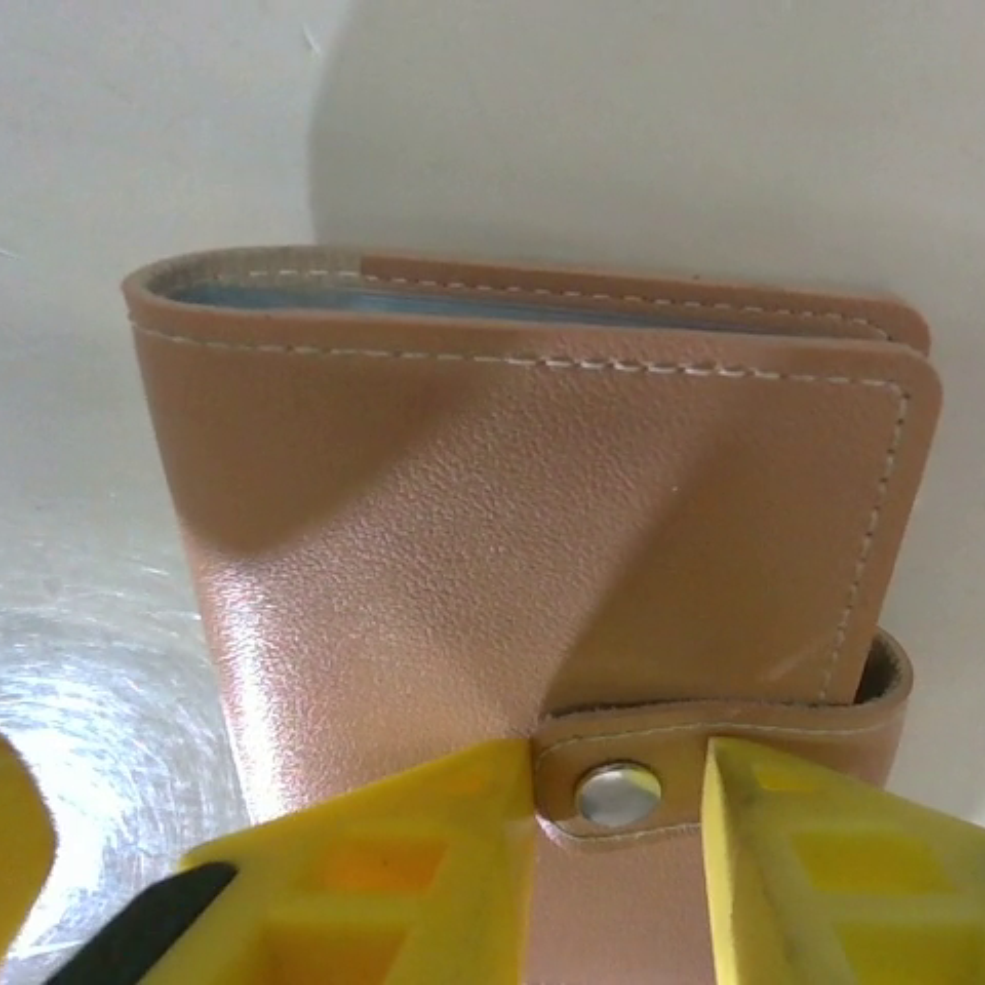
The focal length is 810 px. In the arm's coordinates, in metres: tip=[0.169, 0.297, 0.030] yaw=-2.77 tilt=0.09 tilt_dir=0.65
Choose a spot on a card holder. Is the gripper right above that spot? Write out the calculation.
Card holder: at (555, 534)
Spot straight below the gripper: (623, 780)
Gap right in the image ≈ -0.007 m
Gap up in the image ≈ 0.034 m
Image right, in the arm's axes = (cos(yaw), sin(yaw)) = (cos(-2.77), sin(-2.77)) = (-0.932, -0.363)
Image up, in the arm's axes = (-sin(yaw), cos(yaw)) = (0.363, -0.932)
Move = gap right · image right + gap up · image up = -0.007 · (-0.932, -0.363) + 0.034 · (0.363, -0.932) = (0.019, -0.029) m
Goal = tip + move = (0.169, 0.297) + (0.019, -0.029) = (0.188, 0.268) m
Distance to move = √(0.019² + (-0.029)²) = 0.035 m
Lined up (within 0.02 m)? 0.035 ≥ 0.02, so no
